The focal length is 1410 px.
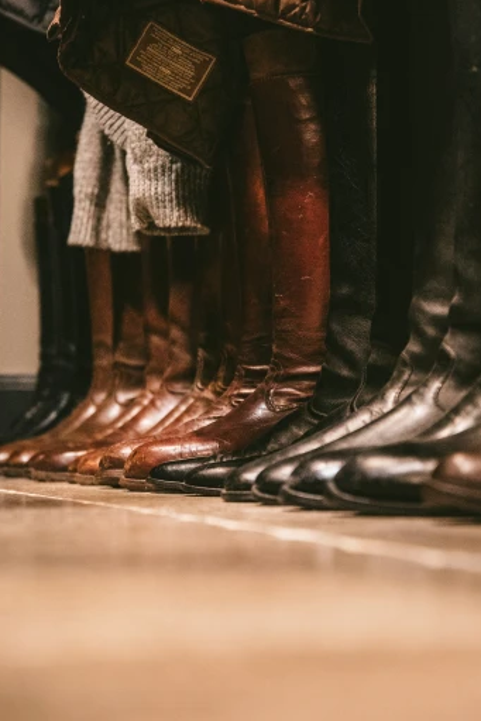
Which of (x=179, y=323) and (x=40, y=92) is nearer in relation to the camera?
(x=179, y=323)

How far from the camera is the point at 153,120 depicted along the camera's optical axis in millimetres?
1731

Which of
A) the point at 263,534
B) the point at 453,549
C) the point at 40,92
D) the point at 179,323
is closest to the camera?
the point at 453,549

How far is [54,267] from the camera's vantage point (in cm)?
306

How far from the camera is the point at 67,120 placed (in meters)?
3.09

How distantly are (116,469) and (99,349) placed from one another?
2.62 ft

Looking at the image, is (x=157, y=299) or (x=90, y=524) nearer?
(x=90, y=524)

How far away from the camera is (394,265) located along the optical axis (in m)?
1.38

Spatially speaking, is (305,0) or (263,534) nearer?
(263,534)

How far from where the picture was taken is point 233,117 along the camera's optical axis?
1.82 metres

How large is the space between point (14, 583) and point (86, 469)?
1.42 meters

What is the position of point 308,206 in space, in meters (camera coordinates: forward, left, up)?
(1.63, -0.08, 0.18)

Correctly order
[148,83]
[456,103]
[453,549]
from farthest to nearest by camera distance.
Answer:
[148,83]
[456,103]
[453,549]

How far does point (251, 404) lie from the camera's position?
1673mm

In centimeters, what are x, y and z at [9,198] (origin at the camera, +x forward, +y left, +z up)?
(333, 55, 38)

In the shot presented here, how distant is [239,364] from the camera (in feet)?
6.05

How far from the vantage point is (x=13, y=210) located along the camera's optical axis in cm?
334

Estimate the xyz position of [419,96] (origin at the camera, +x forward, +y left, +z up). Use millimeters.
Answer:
(1330, -170, 251)

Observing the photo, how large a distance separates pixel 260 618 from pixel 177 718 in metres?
0.17

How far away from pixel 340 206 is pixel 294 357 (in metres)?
0.20

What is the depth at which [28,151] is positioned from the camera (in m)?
3.35

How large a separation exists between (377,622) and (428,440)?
1.78 ft

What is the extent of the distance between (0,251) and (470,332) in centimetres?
229
